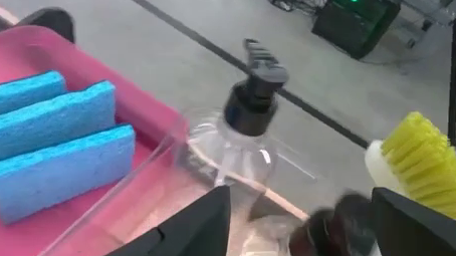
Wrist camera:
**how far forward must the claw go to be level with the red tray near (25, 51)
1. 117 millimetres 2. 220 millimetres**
2

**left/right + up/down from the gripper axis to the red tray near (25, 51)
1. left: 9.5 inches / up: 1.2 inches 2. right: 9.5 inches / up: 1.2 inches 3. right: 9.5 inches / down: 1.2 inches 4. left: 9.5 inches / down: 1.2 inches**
1

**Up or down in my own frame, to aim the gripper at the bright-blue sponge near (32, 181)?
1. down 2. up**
1

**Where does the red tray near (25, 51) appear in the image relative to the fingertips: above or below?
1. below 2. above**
2

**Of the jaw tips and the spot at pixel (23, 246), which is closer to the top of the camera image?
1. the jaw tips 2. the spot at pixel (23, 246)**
1

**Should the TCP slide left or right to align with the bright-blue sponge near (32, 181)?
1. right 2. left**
2

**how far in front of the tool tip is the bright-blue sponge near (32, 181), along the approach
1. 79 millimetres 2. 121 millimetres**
2

